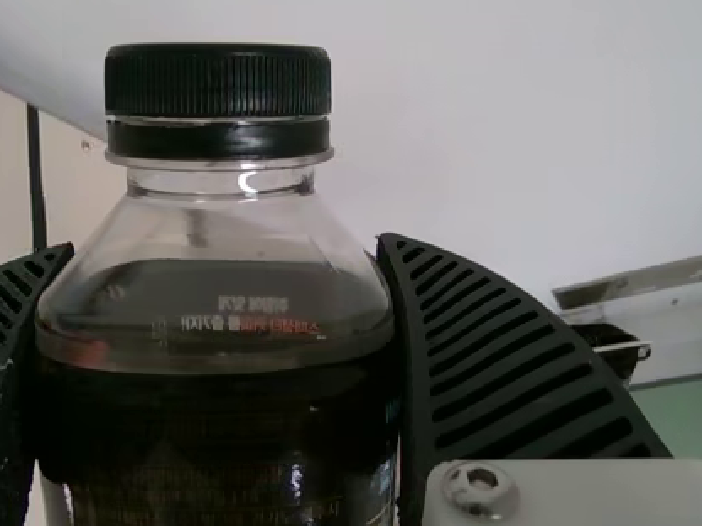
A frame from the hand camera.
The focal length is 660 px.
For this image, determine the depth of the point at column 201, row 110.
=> Somewhere near 9.3 cm.
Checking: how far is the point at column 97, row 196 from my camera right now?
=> Estimated at 75.8 cm.
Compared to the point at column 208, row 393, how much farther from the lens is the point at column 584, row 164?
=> by 96.5 cm
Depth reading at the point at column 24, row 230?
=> About 64.5 cm.
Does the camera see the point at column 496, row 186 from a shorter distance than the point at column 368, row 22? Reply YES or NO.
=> NO
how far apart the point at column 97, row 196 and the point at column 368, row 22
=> About 37.2 cm, straight-line.
